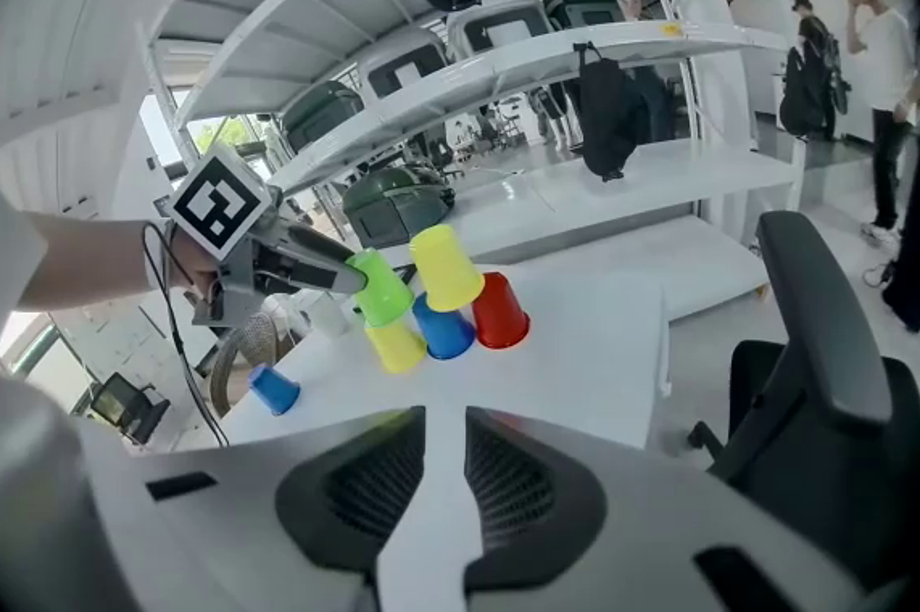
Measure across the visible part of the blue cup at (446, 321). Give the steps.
Real size ≈ 5.8 cm
Edge pixels: (420, 332), (462, 316)
Size in pixels = √((462 - 420)² + (332 - 316)²) = 45 px
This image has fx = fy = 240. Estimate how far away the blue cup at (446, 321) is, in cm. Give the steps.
Distance from the camera = focal length · real size / size in pixels = 240 · 5.8 / 45 = 30.9 cm
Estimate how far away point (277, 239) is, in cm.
18.4
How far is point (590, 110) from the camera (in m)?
0.366
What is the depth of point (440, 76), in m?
0.405
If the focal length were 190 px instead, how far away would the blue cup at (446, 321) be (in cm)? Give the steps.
Distance from the camera = focal length · real size / size in pixels = 190 · 5.8 / 45 = 24.5 cm
